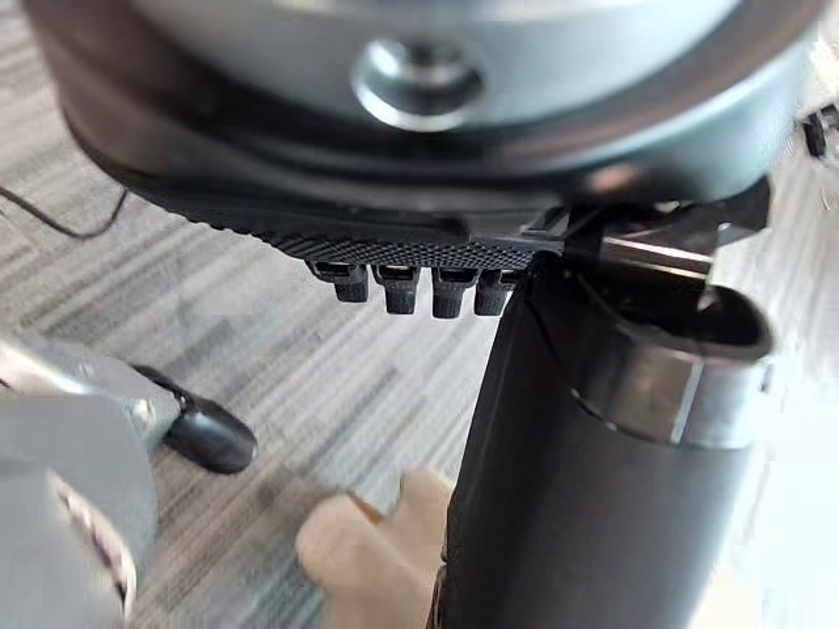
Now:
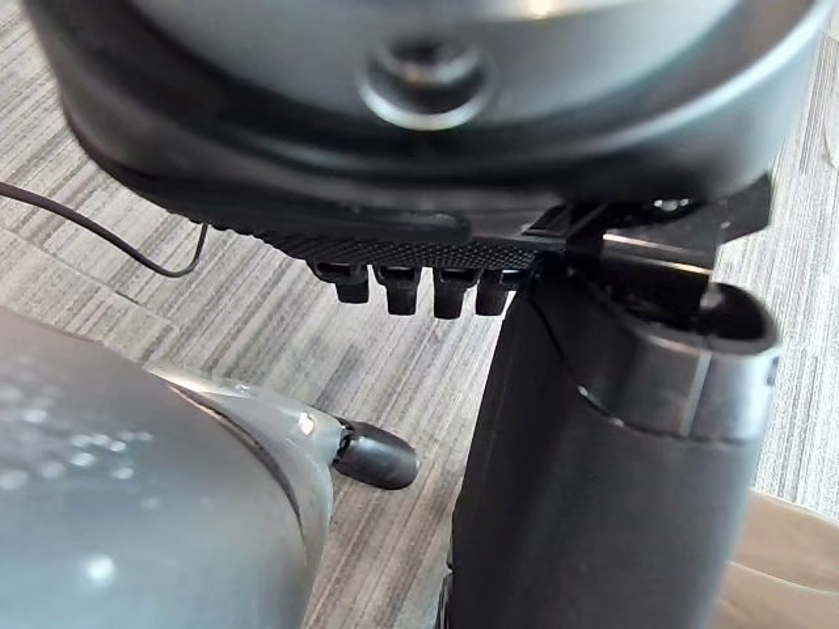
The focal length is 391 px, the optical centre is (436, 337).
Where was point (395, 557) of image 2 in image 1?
[199, 541]
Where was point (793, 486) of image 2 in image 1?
hidden
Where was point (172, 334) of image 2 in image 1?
[26, 250]
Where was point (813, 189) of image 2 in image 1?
hidden
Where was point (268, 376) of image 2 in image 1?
[120, 325]
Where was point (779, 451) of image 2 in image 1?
hidden
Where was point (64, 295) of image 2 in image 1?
out of view
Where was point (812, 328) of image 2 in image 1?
hidden
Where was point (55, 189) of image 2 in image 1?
out of view
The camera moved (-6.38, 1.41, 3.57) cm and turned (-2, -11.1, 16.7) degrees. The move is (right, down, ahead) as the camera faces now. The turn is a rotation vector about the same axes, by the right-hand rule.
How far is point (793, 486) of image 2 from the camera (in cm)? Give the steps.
Same point in image 1: hidden, so can't triangulate
Depth ≈ 68.5 cm
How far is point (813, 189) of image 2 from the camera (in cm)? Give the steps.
Same point in image 1: hidden, so can't triangulate
Depth ≈ 82.7 cm
